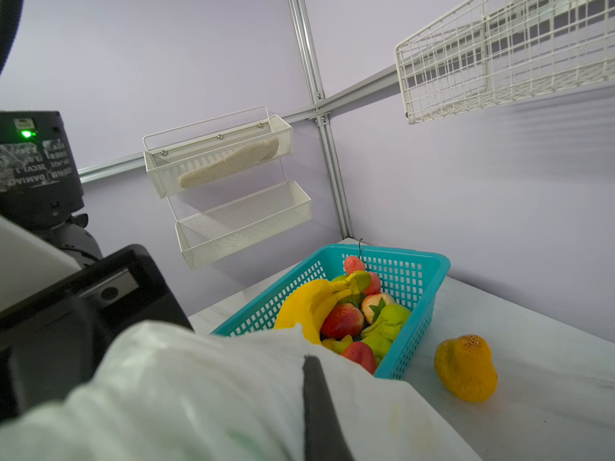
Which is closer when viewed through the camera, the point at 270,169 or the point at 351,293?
the point at 351,293

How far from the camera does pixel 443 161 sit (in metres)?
0.486

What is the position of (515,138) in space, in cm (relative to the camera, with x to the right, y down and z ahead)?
(29.4, -12.3, 37.4)

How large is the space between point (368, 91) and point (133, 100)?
1.761 ft

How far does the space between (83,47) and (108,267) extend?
2.268ft

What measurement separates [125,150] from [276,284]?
0.472 meters

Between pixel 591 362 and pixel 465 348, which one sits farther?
pixel 591 362

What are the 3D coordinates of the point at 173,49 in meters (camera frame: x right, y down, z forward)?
(-0.320, -0.406, 0.597)

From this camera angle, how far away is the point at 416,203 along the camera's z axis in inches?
22.86

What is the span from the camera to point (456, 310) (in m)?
0.455

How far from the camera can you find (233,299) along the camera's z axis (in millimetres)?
707

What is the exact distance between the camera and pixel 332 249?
563mm

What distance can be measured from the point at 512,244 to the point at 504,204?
64 millimetres

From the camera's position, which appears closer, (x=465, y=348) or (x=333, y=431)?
(x=333, y=431)

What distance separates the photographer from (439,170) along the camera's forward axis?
1.644 feet

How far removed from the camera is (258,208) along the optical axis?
71.3cm

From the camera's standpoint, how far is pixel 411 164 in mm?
554

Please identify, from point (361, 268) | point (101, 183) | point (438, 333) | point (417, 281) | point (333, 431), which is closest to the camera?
point (333, 431)

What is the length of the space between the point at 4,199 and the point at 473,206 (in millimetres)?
559

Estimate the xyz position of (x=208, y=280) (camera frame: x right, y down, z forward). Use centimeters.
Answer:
(-28.4, 13.2, 73.0)

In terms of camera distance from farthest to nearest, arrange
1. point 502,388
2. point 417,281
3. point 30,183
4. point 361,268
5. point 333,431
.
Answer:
point 361,268 → point 417,281 → point 502,388 → point 30,183 → point 333,431

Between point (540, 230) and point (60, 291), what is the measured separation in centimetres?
52.3

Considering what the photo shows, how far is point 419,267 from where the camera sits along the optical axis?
0.445 m
